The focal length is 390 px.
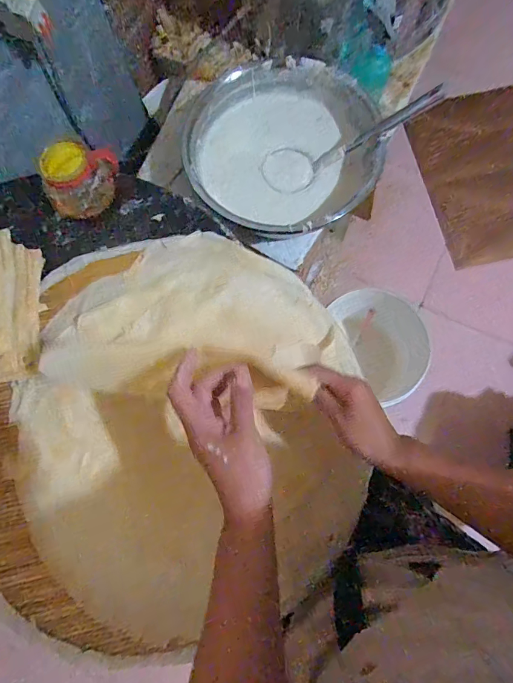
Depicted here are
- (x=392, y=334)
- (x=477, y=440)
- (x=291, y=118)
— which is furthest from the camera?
(x=477, y=440)

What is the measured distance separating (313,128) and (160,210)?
42.2cm

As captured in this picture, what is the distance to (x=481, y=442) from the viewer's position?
1388mm

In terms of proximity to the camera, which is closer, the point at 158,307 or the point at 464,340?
the point at 158,307

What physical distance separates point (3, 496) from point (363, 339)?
1059mm

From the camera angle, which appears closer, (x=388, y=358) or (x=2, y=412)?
(x=2, y=412)

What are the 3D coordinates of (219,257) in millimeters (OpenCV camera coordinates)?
(-54, -122, 571)

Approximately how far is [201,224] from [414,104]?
47.3cm

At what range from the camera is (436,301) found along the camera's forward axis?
1496mm

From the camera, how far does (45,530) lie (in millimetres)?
506

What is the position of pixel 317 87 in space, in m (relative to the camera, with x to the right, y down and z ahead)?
(0.127, -0.530, 0.816)

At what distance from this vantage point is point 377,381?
4.232 feet

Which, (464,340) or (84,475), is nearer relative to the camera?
(84,475)

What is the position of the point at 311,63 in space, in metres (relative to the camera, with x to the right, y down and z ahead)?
(0.111, -0.567, 0.797)

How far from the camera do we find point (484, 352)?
1.433 metres

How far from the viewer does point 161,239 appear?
0.577 metres

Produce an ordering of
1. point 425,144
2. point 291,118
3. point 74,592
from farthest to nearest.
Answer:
point 425,144
point 291,118
point 74,592

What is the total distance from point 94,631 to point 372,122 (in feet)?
3.148

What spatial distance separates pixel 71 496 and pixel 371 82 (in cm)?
89.0

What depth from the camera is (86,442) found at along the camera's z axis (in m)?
0.526

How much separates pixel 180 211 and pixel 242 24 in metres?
0.581

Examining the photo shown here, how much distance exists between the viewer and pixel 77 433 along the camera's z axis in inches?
20.73

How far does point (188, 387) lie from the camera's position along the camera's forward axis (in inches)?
14.74
